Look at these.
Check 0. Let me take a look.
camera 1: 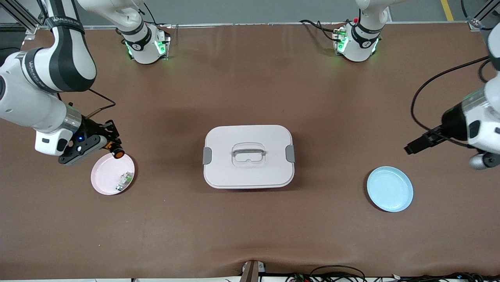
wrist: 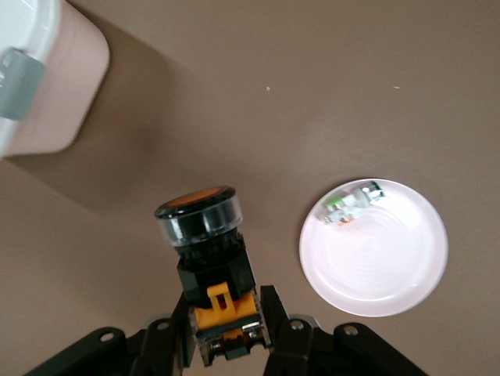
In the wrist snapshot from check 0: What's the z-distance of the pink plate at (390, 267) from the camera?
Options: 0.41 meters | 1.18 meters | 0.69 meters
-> 0.41 meters
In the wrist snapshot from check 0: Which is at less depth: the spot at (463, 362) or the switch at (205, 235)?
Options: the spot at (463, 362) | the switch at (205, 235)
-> the switch at (205, 235)
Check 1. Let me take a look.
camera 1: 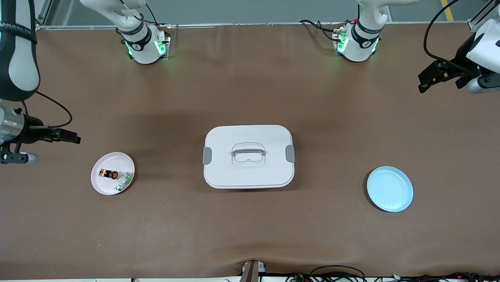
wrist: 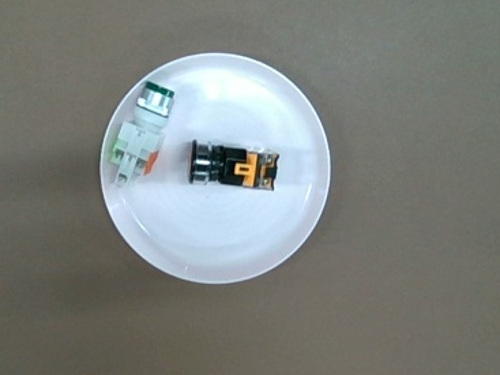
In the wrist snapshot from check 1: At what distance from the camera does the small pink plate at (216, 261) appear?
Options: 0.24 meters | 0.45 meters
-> 0.45 meters
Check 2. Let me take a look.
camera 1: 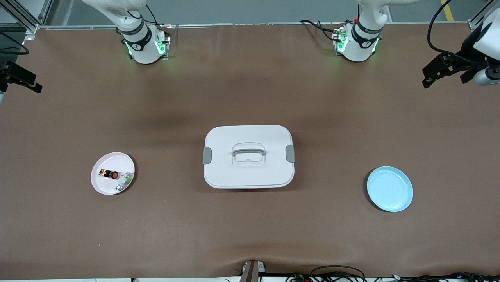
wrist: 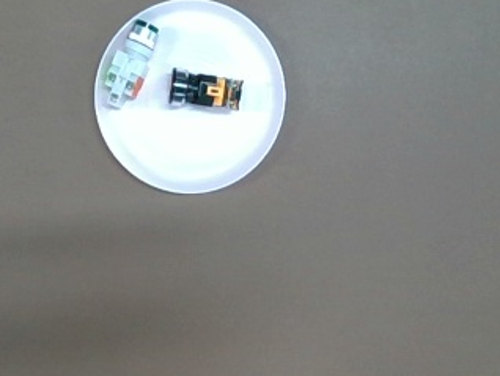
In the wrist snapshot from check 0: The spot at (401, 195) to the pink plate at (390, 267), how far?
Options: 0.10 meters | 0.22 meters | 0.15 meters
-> 0.10 meters
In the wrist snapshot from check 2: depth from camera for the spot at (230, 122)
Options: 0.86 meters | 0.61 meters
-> 0.61 meters
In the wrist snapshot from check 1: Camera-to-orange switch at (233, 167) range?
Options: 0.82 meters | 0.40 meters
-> 0.40 meters
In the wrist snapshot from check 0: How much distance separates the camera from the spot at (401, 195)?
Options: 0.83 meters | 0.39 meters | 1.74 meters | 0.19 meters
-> 0.39 meters
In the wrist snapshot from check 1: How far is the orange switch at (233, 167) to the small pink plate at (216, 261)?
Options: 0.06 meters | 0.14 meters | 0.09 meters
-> 0.09 meters
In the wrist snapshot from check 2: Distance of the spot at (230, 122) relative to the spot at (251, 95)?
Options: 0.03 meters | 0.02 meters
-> 0.03 meters
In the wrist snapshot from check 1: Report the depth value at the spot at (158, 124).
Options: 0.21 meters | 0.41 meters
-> 0.41 meters
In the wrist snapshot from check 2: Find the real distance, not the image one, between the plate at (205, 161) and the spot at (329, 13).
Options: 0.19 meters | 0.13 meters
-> 0.19 meters
